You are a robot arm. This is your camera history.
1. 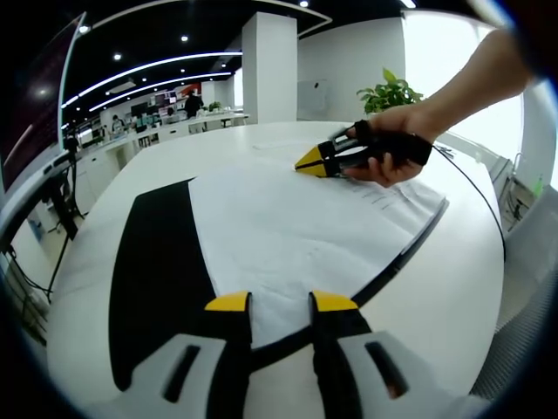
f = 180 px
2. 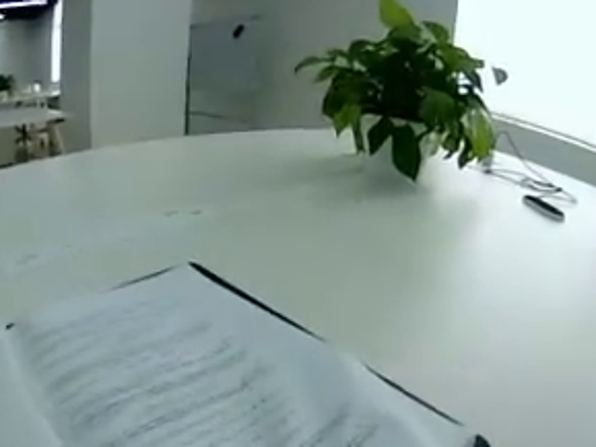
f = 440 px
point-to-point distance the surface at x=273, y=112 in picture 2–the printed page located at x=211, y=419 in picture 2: 319 centimeters.
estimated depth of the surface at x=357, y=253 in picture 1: 15 centimeters.
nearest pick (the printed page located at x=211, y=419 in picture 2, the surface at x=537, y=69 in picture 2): The printed page located at x=211, y=419 in picture 2.
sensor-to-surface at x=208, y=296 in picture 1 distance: 12 centimeters.
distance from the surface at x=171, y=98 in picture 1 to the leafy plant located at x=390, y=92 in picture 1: 510 centimeters.
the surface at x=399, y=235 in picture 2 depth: 56 centimeters.
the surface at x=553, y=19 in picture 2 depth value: 189 centimeters.
